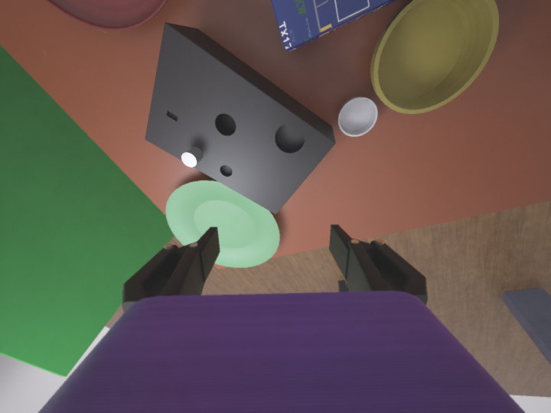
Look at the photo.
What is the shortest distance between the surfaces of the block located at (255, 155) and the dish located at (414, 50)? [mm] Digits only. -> 46
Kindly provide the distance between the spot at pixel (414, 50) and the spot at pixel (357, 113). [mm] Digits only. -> 61
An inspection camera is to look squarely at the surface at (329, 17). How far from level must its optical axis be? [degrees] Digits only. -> 90
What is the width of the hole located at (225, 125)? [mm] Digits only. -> 20
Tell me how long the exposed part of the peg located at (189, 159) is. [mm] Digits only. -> 15
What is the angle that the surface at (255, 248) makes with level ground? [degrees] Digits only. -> 20
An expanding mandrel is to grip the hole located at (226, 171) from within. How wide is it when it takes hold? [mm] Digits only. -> 13
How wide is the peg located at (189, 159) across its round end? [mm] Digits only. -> 15
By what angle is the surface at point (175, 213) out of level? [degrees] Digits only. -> 13
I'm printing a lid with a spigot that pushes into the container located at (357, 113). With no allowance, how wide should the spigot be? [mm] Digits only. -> 33
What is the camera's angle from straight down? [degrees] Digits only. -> 38
